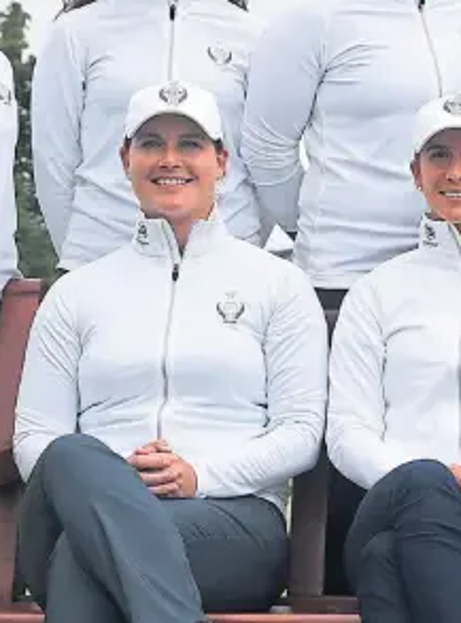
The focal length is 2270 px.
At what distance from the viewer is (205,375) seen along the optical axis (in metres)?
5.08

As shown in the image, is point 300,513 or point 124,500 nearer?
point 124,500

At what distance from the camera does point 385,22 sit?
555cm

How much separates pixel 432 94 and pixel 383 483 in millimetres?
1218

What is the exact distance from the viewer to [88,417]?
5.16 metres

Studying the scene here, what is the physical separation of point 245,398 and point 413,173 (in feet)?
2.18

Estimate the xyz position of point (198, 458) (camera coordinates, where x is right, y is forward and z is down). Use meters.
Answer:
(-0.07, 4.97, 0.32)

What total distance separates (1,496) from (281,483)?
73 centimetres

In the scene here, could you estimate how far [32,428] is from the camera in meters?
5.11

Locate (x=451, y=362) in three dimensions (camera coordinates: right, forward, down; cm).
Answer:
(49, 501, 11)

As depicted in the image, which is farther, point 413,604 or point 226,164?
point 226,164

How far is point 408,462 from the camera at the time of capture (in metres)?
4.66

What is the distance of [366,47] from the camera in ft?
18.1

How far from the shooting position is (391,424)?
504 centimetres

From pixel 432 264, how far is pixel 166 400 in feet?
2.23

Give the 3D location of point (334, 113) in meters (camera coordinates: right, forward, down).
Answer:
(0.26, 5.58, -0.49)

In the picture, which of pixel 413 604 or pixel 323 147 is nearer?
pixel 413 604

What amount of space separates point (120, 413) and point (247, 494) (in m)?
0.35

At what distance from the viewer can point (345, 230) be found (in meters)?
5.55

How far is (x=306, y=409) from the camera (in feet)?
16.6

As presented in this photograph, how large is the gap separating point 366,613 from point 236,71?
1729mm
